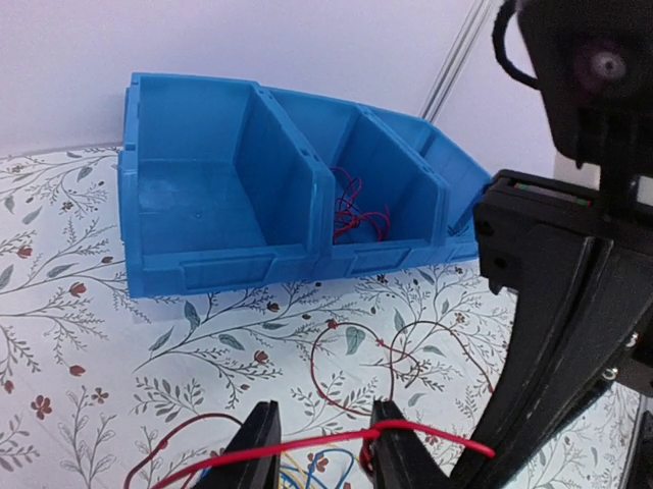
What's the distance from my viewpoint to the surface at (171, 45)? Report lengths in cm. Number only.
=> 37.3
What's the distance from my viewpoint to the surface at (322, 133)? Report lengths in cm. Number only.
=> 47.0
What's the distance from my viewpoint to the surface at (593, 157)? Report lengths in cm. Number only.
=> 6.5
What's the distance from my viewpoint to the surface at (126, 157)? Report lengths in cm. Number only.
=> 20.6
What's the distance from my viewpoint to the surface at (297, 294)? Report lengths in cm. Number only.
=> 32.5
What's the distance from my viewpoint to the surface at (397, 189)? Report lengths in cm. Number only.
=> 40.0
